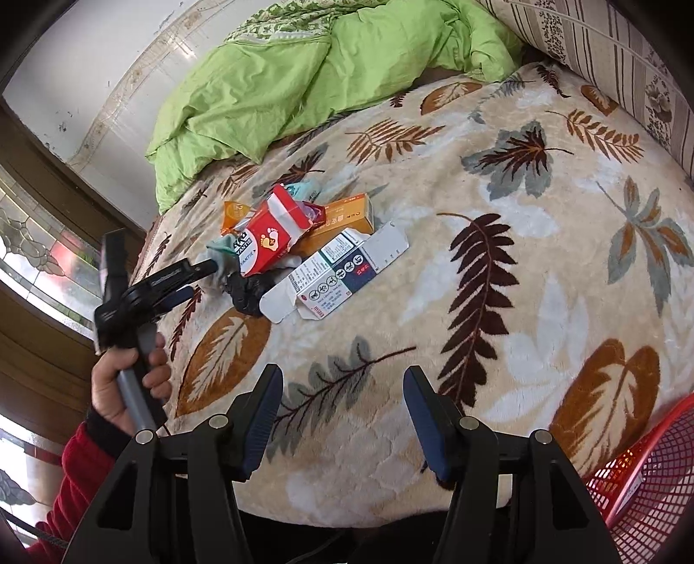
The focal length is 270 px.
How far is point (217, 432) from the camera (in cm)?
6.9
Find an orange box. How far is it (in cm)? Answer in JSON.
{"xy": [352, 212], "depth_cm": 26.7}
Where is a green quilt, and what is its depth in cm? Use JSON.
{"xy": [244, 83], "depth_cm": 41.4}
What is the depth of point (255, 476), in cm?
19.9
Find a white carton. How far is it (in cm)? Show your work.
Position in the image: (336, 271)
Edges: (315, 252), (351, 295)
Apparent size = √((351 − 315)² + (295 − 252)²) = 56 px
Real size ≈ 5.2 cm
Depth = focal length × real size ÷ apparent size = 270 × 5.2 ÷ 56 = 25.1 cm
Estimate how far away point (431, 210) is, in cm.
25.0
